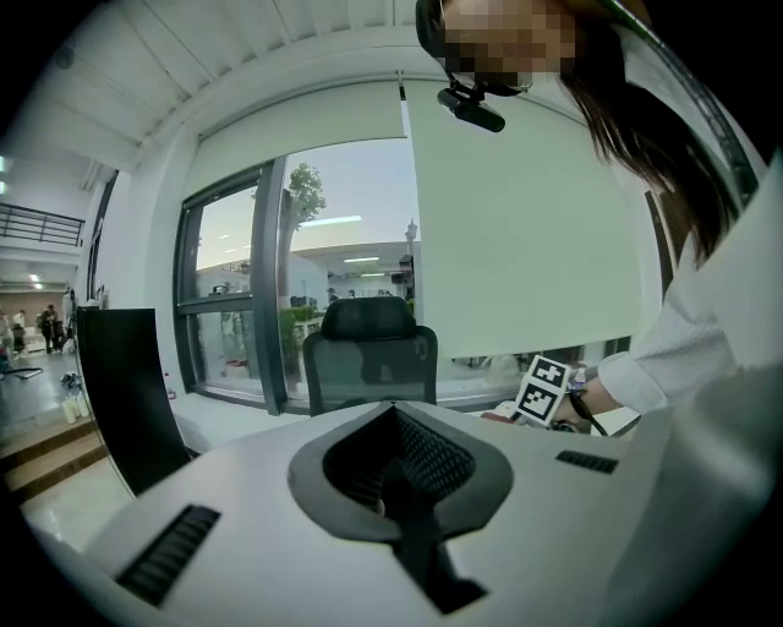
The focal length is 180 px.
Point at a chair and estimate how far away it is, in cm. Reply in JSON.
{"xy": [368, 355], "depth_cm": 68.5}
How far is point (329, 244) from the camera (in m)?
0.951
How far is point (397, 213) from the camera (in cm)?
88.4
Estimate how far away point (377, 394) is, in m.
0.622
